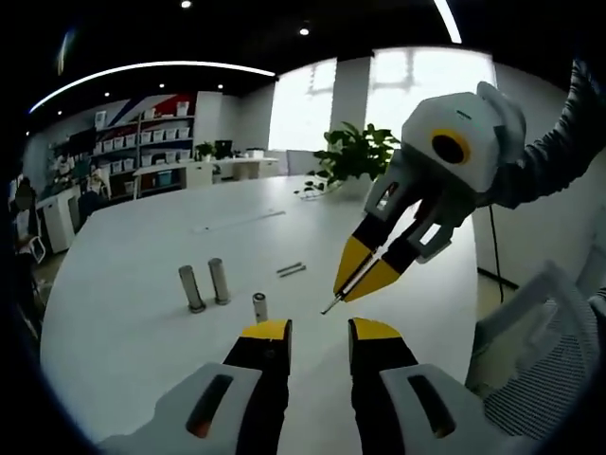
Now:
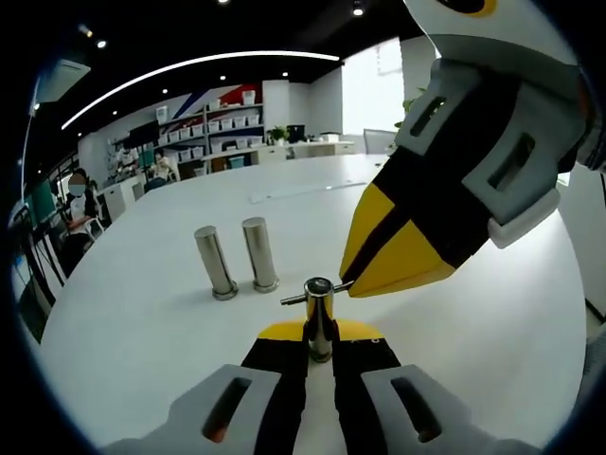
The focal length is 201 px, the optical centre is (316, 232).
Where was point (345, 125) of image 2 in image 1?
[270, 141]
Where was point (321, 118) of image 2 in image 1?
[248, 134]
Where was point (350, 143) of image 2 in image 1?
[274, 160]
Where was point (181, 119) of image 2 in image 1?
[116, 127]
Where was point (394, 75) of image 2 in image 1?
[324, 94]
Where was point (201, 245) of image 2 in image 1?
[184, 277]
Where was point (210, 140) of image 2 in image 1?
[141, 152]
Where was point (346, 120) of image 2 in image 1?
[271, 137]
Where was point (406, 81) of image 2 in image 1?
[335, 103]
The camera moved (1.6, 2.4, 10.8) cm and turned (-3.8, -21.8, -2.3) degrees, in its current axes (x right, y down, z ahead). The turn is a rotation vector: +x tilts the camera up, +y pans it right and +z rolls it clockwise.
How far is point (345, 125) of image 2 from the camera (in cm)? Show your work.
In image 1: (270, 141)
Lens distortion: too large to triangulate
Depth ≈ 409.6 cm
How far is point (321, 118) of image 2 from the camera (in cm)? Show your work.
In image 1: (248, 134)
Lens distortion: too large to triangulate
Depth ≈ 484.4 cm
